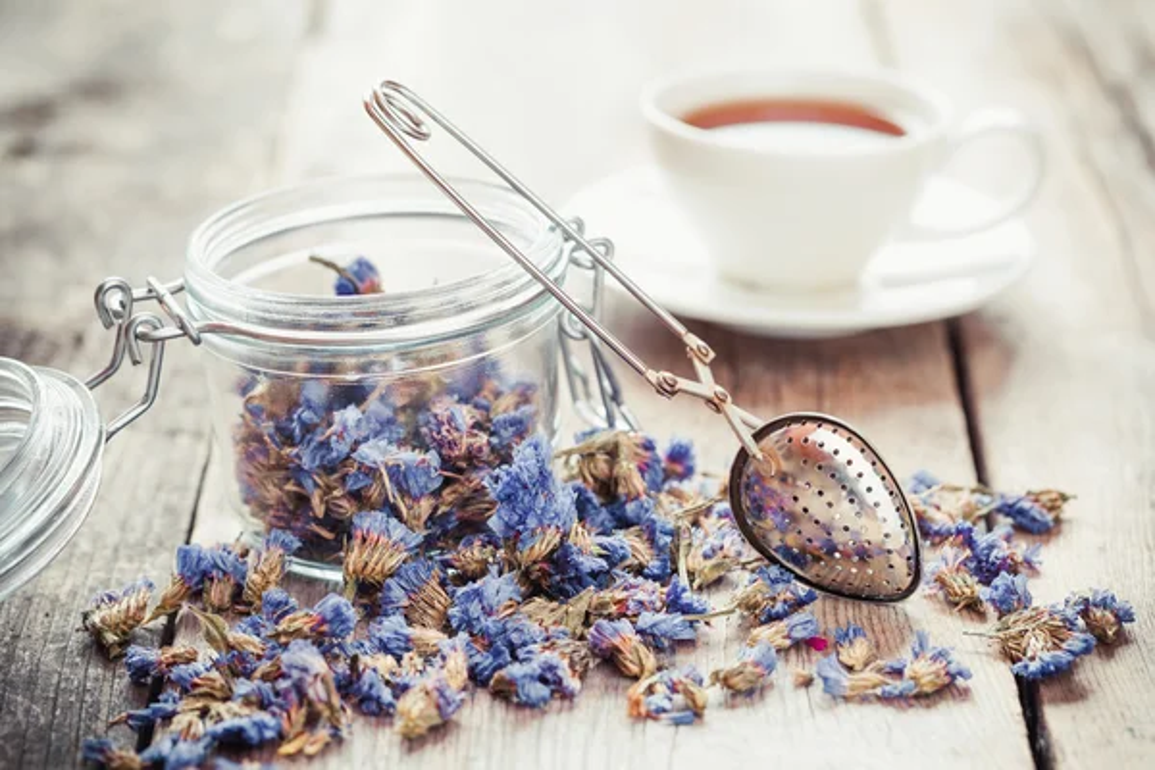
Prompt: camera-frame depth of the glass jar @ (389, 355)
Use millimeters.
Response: 521 mm

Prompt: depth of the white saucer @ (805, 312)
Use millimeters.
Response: 637 mm

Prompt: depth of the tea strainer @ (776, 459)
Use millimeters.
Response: 531 mm

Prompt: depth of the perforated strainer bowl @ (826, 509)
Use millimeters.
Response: 526 mm

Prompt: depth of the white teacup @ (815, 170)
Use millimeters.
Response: 631 mm

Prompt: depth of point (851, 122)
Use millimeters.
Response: 680 mm

